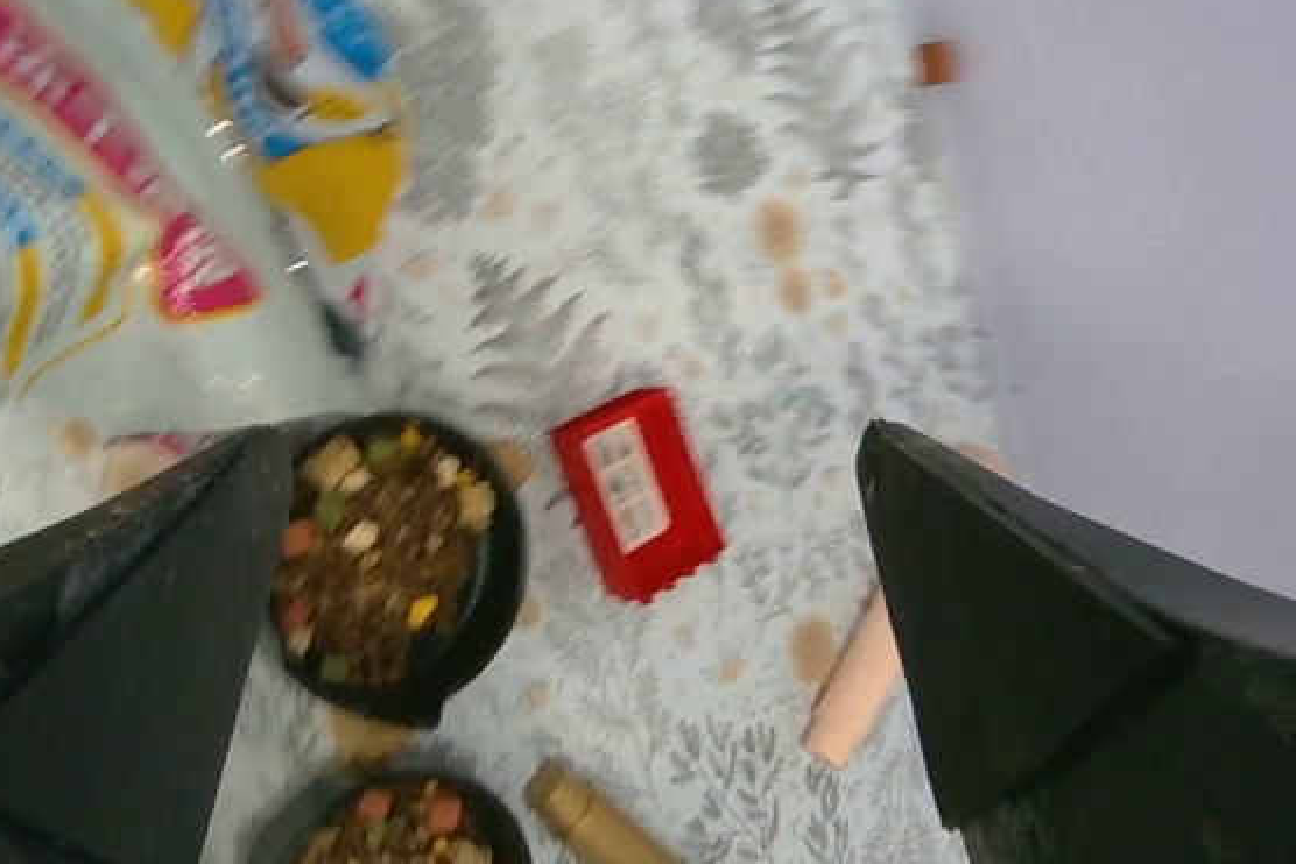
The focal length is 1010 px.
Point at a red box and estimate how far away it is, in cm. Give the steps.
Location: (621, 445)
Edges: (606, 404), (673, 582)
Apparent size = sqrt((673 - 606)^2 + (582 - 404)^2) = 190 px
Real size: about 10.7 cm
Depth = focal length * real size / apparent size = 1010 * 10.7 / 190 = 56.9 cm
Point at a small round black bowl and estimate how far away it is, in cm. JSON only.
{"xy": [448, 660], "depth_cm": 45.4}
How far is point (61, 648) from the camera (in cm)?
8.5
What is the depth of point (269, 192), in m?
0.250
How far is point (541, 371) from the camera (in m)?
0.543
